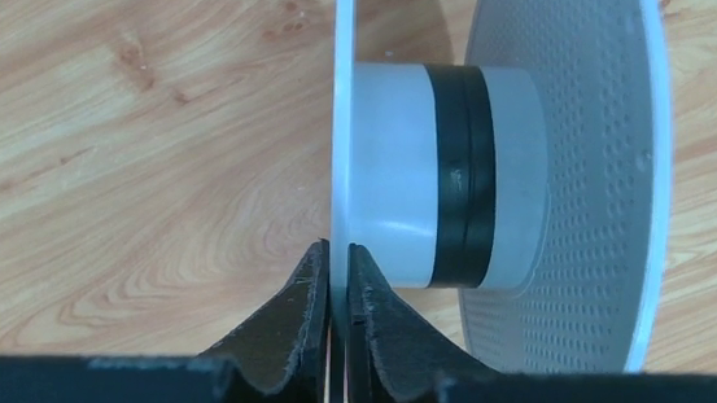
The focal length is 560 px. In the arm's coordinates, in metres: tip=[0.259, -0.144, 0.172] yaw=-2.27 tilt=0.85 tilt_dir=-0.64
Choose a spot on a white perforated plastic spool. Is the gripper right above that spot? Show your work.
White perforated plastic spool: at (568, 22)
Going straight down, the gripper lands at: (357, 210)
Gap right in the image ≈ 0.064 m
Gap up in the image ≈ 0.065 m
Image right, in the arm's axes = (cos(yaw), sin(yaw)) = (cos(-2.27), sin(-2.27)) = (-0.644, -0.765)
Image up, in the arm's axes = (-sin(yaw), cos(yaw)) = (0.765, -0.644)
Move = gap right × image right + gap up × image up = 0.064 × (-0.644, -0.765) + 0.065 × (0.765, -0.644) = (0.009, -0.091) m
Target = tip + move = (0.259, -0.144) + (0.009, -0.091) = (0.268, -0.235) m
Distance to move = √(0.009² + (-0.091)²) = 0.091 m
Lined up (within 0.02 m)? 0.091 ≥ 0.02, so no
